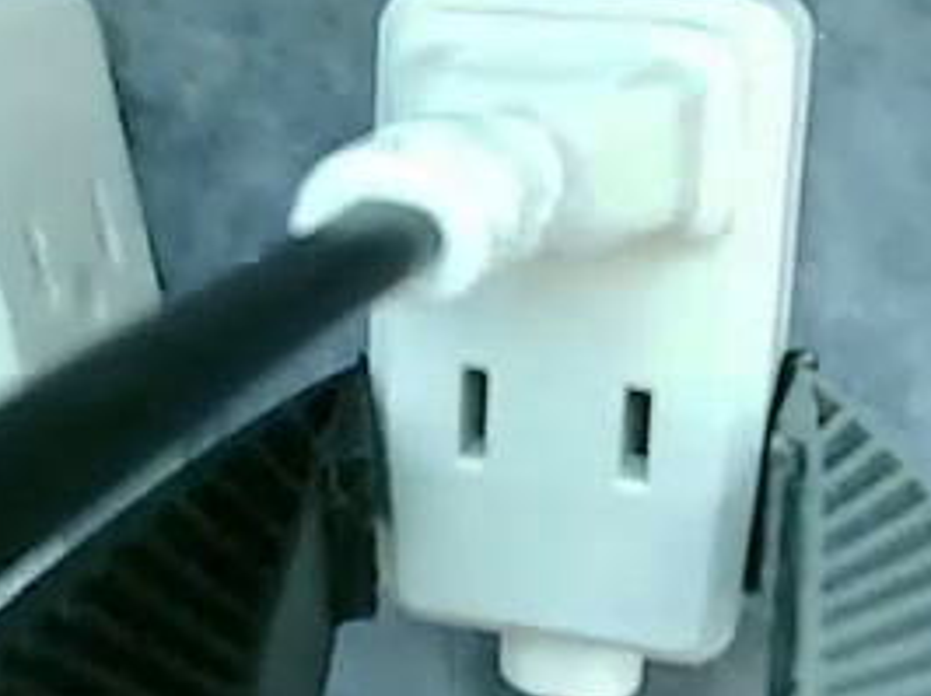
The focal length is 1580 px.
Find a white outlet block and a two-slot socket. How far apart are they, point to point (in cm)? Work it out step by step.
White outlet block: at (572, 407), depth: about 11.9 cm
Two-slot socket: at (470, 379), depth: about 12.3 cm
Offset across the image: about 0.8 cm
Depth offset = 12.3 - 11.9 = 0.4 cm
Total distance = sqrt(offset across the image^2 + depth offset^2) = sqrt(0.8^2 + 0.4^2) = 0.9 cm
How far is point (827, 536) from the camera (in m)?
0.11
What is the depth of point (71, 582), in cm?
10.0
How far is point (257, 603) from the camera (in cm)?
10.4
